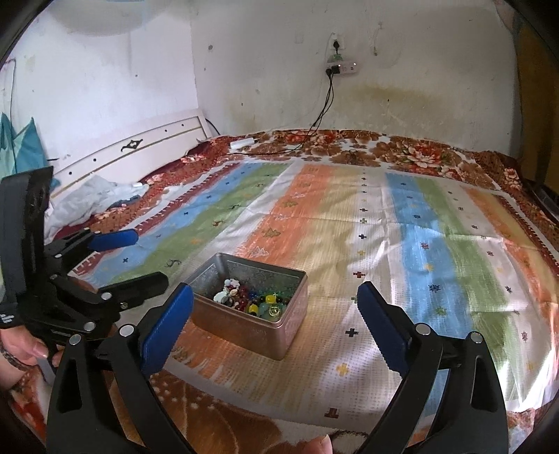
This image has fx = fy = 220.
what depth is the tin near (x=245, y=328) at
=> 21.1 centimeters.
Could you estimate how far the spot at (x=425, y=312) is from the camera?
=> 24.4 centimeters.
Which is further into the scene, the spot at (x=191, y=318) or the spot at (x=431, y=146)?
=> The spot at (x=431, y=146).
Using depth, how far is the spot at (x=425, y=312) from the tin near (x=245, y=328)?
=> 25.3 centimeters.
